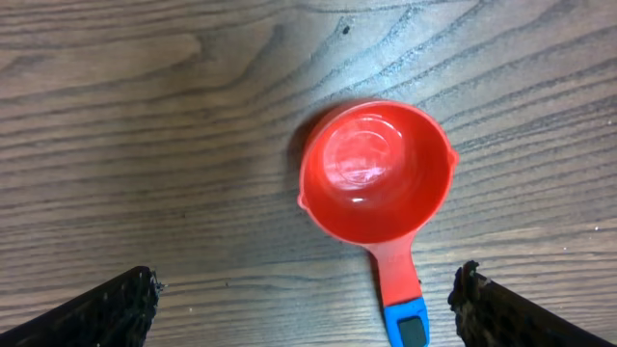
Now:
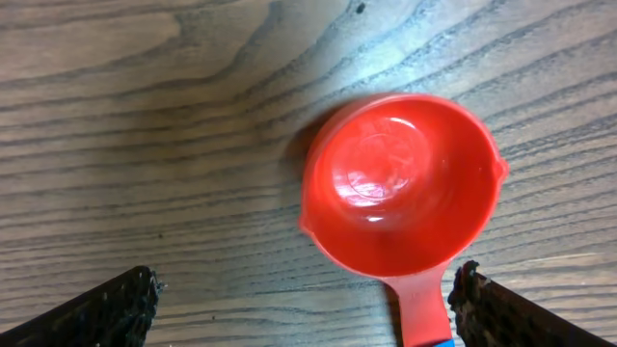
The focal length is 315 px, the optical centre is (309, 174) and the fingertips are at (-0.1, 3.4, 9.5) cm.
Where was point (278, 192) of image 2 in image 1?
[281, 179]
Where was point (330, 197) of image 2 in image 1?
[322, 182]
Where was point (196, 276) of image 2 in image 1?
[212, 249]
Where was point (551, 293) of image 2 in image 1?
[506, 261]
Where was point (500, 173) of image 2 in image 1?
[452, 164]
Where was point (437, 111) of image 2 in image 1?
[405, 114]
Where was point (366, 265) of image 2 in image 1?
[352, 236]
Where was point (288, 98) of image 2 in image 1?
[288, 102]
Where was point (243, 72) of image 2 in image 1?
[252, 81]
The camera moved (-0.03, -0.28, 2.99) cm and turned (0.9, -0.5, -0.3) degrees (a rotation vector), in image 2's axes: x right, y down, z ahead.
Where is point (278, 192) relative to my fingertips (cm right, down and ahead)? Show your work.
In image 1: (281, 179)
Lens distortion: small
Corrected for the turn = (281, 179) rotated by (-0.9, 0.5, 0.3) degrees = (284, 184)
Parallax in y = 184 − 192 = -8 px, too small to triangulate
Estimated depth ≈ 13.3 cm
Right of the camera = (x − centre x) × depth ÷ focal length = (278 − 309) × 13.3 ÷ 315 = -1.3 cm
Down from the camera = (y − centre y) × depth ÷ focal length = (192 − 174) × 13.3 ÷ 315 = 0.8 cm
Offset = (right, down, depth) − fingertips = (-1.3, 0.8, 13.3) − (-0.1, 3.4, 9.5) = (-1.2, -2.6, 3.8) cm
Between the fingers? no
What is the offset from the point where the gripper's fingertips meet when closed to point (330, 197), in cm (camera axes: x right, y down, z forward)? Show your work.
In image 1: (322, 182)
Lens distortion: small
Corrected for the turn = (322, 182) rotated by (-0.9, 0.5, 0.3) degrees = (325, 187)
Parallax in y = 187 − 197 = -10 px
Pixels from centre = 187 − 174 = 13 px
Depth = (focal length × move down − pixels from centre × move ahead) ÷ parallax = (315 × (-0.28) − 13 × 2.99) ÷ (-10) = (-88.2 − 38.87) ÷ (-10) = -127.07 ÷ (-10) = 12.7 cm
Right of the camera = (x − centre x) × depth ÷ focal length = (330 − 309) × 12.7 ÷ 315 = 0.8 cm
Down from the camera = (y − centre y) × depth ÷ focal length = (197 − 174) × 12.7 ÷ 315 = 0.9 cm
Offset = (right, down, depth) − fingertips = (0.8, 0.9, 12.7) − (-0.1, 3.4, 9.5) = (0.9, -2.5, 3.2) cm
Between the fingers? no
